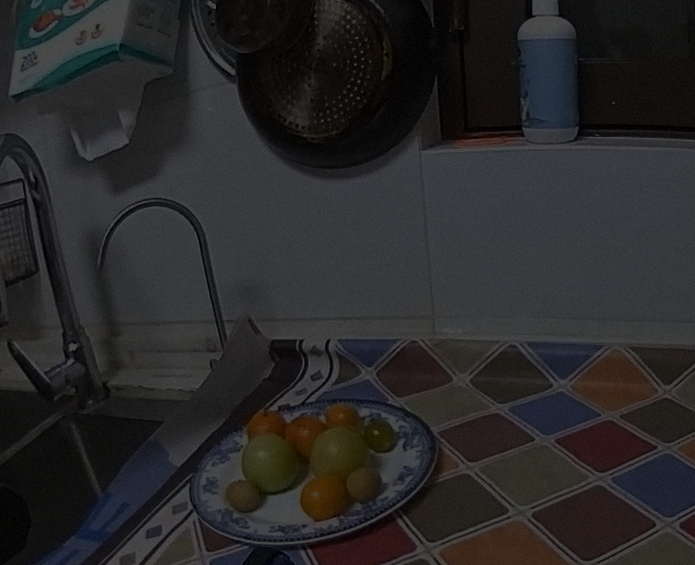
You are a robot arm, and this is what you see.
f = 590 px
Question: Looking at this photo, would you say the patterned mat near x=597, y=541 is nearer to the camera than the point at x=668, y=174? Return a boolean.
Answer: True

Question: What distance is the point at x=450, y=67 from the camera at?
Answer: ~0.647 m.

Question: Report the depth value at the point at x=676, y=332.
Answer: ~0.553 m.

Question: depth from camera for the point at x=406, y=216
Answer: ~0.644 m.

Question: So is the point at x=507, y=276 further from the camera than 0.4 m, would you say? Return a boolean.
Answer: True

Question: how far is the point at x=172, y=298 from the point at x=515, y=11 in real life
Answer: ~0.567 m.

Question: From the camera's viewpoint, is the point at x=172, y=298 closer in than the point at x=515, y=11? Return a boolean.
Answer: False

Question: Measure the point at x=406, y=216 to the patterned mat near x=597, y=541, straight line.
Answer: ~0.398 m.

